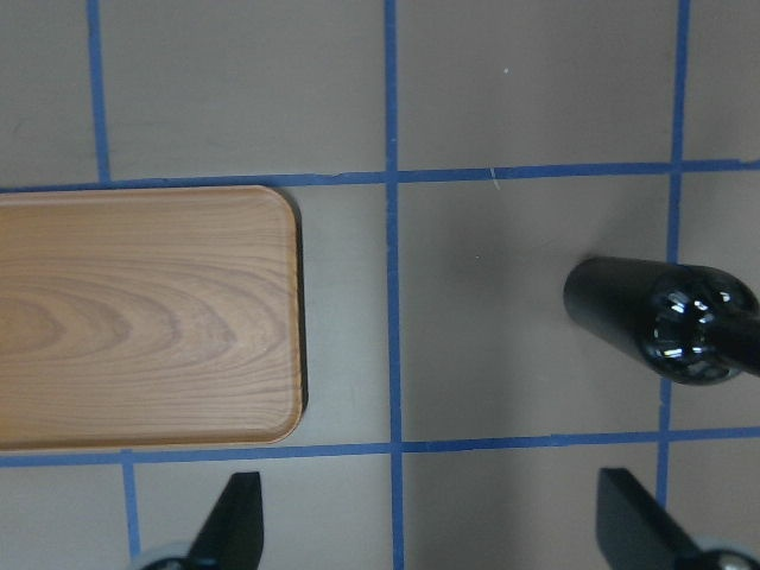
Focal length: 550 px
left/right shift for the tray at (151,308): Left: 0.217 m.
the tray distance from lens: 0.479 m.
